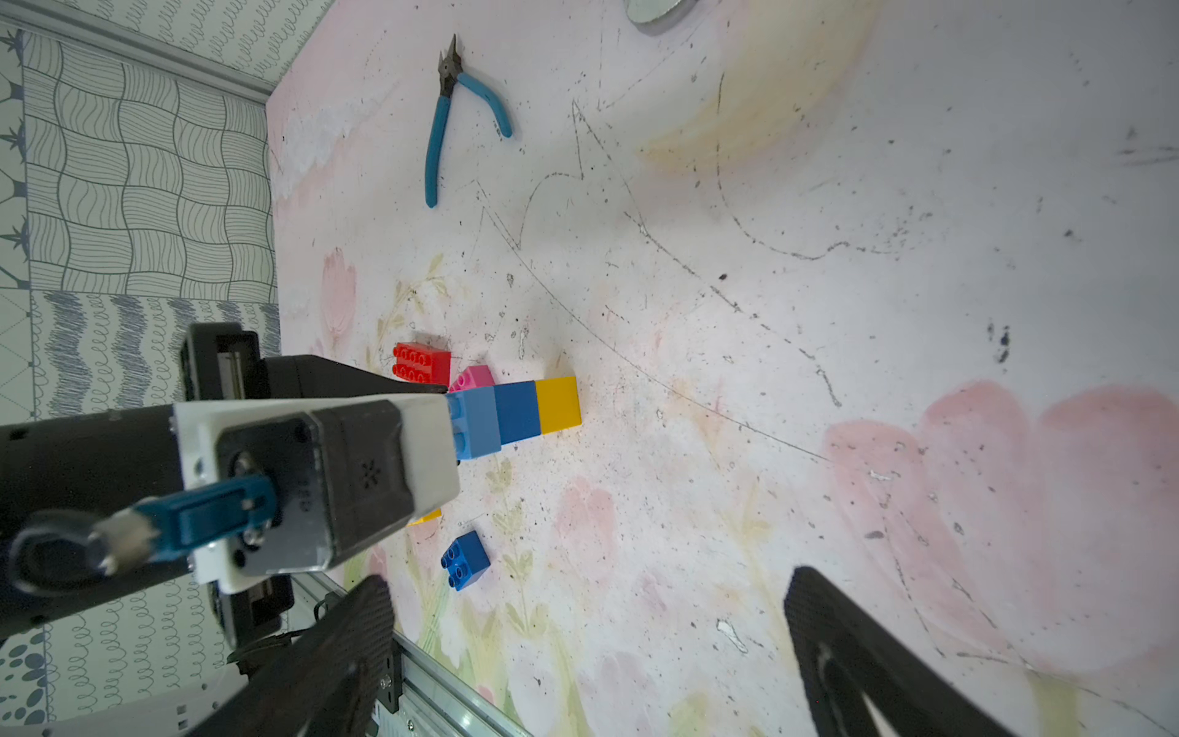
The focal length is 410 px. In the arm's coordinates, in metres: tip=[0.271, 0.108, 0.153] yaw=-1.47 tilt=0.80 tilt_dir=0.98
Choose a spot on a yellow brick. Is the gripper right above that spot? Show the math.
Yellow brick: at (559, 405)
Where the gripper would land: (763, 473)
Error right in the image: about -0.120 m
Error up in the image: about 0.026 m
Image right, in the arm's axes = (cos(yaw), sin(yaw)) = (cos(-1.47), sin(-1.47)) = (0.101, -0.995)
Image up, in the arm's axes = (-sin(yaw), cos(yaw)) = (0.995, 0.101)
Move = error right * image right + error up * image up = -0.120 * (0.101, -0.995) + 0.026 * (0.995, 0.101) = (0.014, 0.122) m
Target = tip + move = (0.271, 0.108) + (0.014, 0.122) = (0.285, 0.230) m
Length of the move = sqrt(0.014^2 + 0.122^2) = 0.123 m
Lined up (within 0.02 m)? 0.123 >= 0.02, so no
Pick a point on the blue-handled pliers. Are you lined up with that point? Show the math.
Blue-handled pliers: at (452, 72)
Where the gripper would land: (763, 473)
Error right in the image: about -0.239 m
Error up in the image: about 0.276 m
Image right, in the arm's axes = (cos(yaw), sin(yaw)) = (cos(-1.47), sin(-1.47)) = (0.101, -0.995)
Image up, in the arm's axes = (-sin(yaw), cos(yaw)) = (0.995, 0.101)
Move = error right * image right + error up * image up = -0.239 * (0.101, -0.995) + 0.276 * (0.995, 0.101) = (0.250, 0.266) m
Target = tip + move = (0.271, 0.108) + (0.250, 0.266) = (0.521, 0.374) m
Length of the move = sqrt(0.250^2 + 0.266^2) = 0.365 m
Lined up (within 0.02 m)? 0.365 >= 0.02, so no
